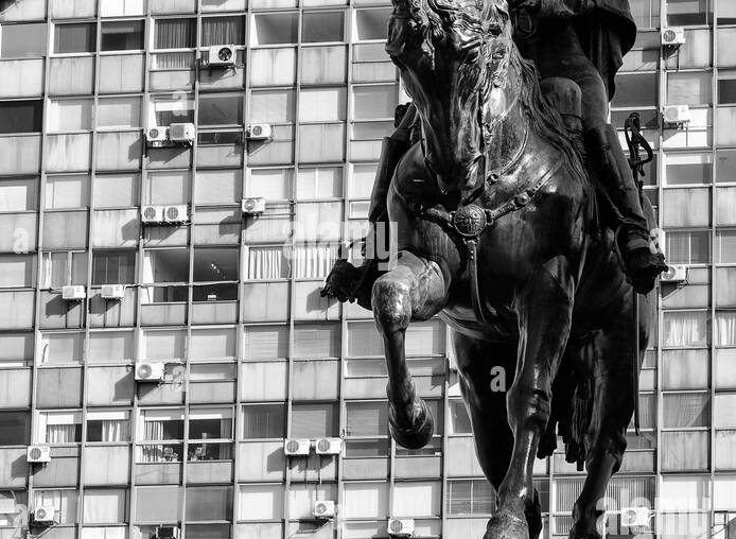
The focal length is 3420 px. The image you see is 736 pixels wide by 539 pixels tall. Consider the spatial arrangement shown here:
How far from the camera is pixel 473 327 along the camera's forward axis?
24.5 metres

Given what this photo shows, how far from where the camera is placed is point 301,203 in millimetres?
69439

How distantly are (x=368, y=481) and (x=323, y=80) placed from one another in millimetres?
8412

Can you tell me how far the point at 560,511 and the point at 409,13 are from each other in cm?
4168

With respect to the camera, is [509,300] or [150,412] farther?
[150,412]

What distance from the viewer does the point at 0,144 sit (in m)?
71.3

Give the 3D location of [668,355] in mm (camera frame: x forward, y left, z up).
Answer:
(67790, -5958, -1713)

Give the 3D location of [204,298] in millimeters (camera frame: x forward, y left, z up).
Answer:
(69660, 3340, -594)

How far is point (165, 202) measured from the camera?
7042 cm

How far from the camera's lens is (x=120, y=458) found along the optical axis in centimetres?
6919

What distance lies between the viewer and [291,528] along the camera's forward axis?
67520mm

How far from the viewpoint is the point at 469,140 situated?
23732mm

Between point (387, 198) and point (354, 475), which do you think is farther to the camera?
point (354, 475)

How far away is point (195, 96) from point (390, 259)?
155 ft

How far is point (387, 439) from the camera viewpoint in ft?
221

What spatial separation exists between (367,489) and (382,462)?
66cm

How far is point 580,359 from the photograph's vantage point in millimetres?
25775

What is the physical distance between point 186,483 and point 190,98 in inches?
322

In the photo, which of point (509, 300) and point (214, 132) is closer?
point (509, 300)

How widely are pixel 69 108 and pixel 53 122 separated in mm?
439

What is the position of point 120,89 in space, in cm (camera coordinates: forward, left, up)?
(7099, 514, 373)
